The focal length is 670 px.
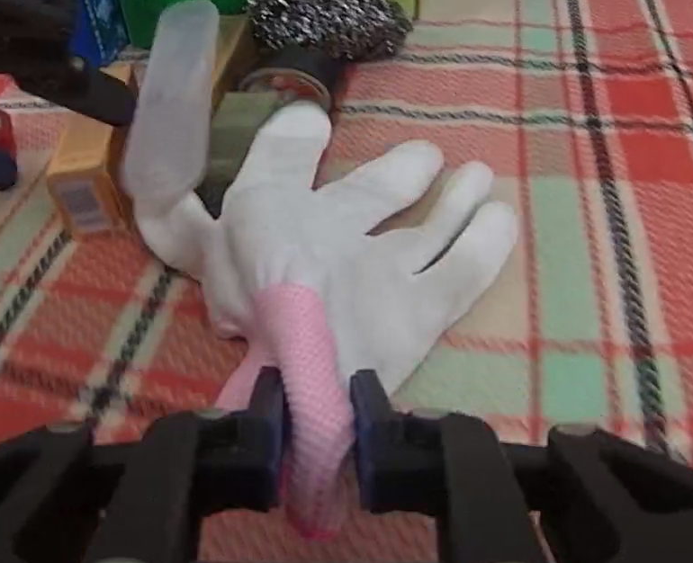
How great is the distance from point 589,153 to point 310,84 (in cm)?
11.9

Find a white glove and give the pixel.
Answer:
[357,234]

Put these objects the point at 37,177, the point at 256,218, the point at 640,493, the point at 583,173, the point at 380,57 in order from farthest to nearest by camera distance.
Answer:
the point at 380,57, the point at 37,177, the point at 583,173, the point at 256,218, the point at 640,493

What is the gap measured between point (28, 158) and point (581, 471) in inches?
11.19

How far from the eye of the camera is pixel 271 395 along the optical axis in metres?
0.120

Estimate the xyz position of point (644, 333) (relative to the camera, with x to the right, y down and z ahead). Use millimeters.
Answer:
(92, 17, 192)

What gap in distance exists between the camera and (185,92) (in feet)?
0.770

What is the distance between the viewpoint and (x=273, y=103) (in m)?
0.260

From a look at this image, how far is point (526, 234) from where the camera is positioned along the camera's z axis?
22.8 cm

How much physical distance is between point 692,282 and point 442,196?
0.314ft

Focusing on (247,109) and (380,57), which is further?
(380,57)

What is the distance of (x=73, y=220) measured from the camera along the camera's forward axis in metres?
0.234

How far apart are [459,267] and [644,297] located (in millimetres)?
64

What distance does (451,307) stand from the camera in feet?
0.647

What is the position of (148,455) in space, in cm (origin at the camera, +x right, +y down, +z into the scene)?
(-2.6, 2.3, 8.3)

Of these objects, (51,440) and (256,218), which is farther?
(256,218)

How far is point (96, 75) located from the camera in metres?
0.203

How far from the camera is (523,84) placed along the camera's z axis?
0.300 metres
